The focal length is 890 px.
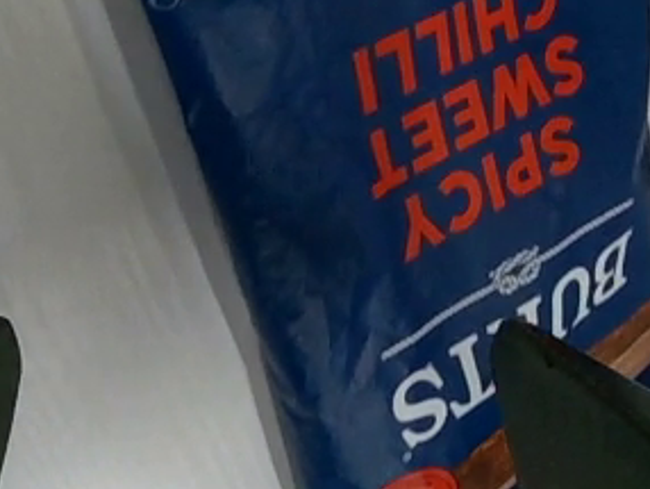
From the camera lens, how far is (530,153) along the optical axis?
198mm

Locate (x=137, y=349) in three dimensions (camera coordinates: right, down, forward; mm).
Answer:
(-38, 21, 177)

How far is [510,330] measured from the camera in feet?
0.496

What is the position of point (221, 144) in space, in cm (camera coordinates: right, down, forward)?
(-1.9, -1.8, 15.7)

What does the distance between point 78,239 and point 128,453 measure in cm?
4.9

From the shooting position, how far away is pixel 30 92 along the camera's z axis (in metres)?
0.150

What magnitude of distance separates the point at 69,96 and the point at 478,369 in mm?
109

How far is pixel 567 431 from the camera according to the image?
12.0 cm

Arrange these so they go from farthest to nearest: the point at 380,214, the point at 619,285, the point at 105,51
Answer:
the point at 619,285 > the point at 380,214 > the point at 105,51

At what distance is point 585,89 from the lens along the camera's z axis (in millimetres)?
204

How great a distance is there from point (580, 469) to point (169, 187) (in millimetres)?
93

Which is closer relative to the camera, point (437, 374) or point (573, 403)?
point (573, 403)

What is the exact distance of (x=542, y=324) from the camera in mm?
211

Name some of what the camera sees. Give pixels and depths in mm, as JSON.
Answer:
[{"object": "bag", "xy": [428, 135], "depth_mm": 182}]

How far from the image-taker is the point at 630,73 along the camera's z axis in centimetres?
21.2

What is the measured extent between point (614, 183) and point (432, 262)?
2.18 inches

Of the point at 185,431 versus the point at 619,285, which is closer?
the point at 185,431

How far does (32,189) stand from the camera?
0.507 ft
